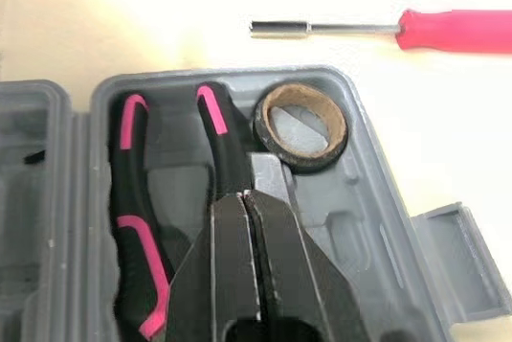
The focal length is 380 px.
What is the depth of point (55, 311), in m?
0.12
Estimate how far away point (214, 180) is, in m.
0.16
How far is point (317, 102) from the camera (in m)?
0.17
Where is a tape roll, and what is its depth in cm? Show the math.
Location: (288, 95)
Endpoints: (269, 93), (335, 160)
Span in pixels = √((335 − 269)² + (160 − 93)²) = 94 px
Real span ≈ 4.2 cm
Distance = focal length × real span / span in pixels = 380 × 4.2 / 94 = 17.0 cm
